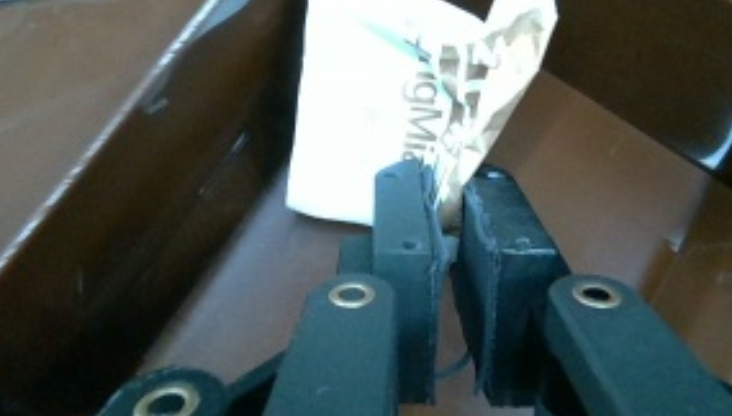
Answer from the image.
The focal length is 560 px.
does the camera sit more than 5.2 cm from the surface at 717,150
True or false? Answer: true
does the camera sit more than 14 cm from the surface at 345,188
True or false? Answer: false
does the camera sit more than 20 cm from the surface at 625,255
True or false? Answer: false
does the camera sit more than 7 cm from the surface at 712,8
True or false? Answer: true
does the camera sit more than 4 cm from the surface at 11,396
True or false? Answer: true
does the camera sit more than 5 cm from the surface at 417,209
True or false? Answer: true
